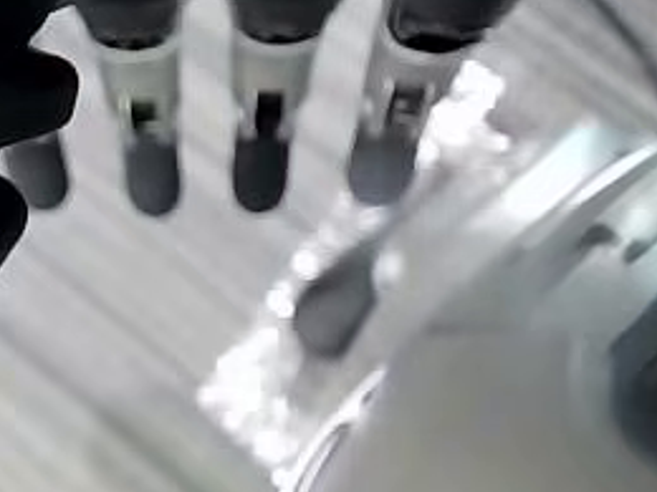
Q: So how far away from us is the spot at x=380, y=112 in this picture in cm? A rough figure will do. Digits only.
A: 16
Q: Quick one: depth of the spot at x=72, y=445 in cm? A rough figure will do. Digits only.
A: 57
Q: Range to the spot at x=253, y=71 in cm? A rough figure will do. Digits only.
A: 14
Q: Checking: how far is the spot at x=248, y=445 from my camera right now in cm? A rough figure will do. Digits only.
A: 58
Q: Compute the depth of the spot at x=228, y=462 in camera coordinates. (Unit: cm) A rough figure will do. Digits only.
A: 58
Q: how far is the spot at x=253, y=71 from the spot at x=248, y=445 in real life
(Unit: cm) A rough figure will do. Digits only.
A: 48
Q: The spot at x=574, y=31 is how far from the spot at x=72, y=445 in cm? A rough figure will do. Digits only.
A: 49
